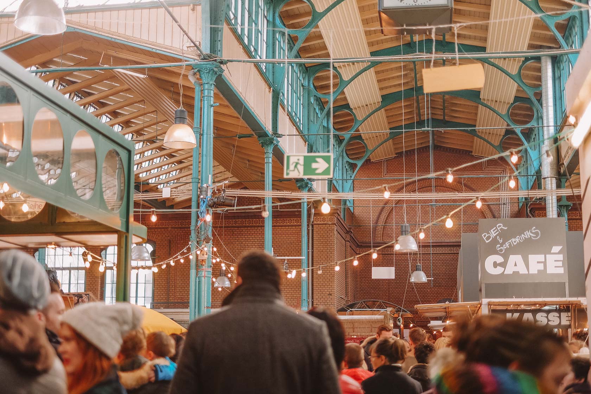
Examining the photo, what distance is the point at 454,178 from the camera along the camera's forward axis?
28656 mm

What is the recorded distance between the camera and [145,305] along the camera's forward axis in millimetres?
25156

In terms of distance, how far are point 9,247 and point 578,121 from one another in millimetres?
5265

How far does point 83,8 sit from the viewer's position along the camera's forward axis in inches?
514

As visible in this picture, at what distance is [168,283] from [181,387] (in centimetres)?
2277

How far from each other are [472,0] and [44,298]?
17.4 meters

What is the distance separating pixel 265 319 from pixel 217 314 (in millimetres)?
185

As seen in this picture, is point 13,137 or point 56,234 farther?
point 56,234

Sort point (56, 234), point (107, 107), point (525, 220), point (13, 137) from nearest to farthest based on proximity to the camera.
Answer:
point (13, 137), point (56, 234), point (525, 220), point (107, 107)

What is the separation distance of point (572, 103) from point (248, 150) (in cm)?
1564

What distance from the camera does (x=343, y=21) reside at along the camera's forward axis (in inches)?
713

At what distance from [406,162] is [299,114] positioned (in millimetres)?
9985

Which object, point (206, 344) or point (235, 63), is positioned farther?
point (235, 63)

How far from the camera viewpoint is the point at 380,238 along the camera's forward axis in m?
28.8

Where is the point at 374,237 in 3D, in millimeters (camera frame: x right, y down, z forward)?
(3415, 1742, 28812)

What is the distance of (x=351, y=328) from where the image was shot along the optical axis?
2116cm

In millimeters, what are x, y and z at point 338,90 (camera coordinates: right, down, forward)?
(1251, -3064, 19188)

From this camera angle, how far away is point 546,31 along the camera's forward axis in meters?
17.1

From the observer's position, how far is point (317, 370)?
99.6 inches

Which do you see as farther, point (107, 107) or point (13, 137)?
point (107, 107)

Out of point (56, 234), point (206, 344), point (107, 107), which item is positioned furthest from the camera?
point (107, 107)

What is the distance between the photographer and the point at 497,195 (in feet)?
44.1

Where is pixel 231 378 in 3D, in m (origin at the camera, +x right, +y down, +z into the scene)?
(-0.24, 0.67, 2.44)
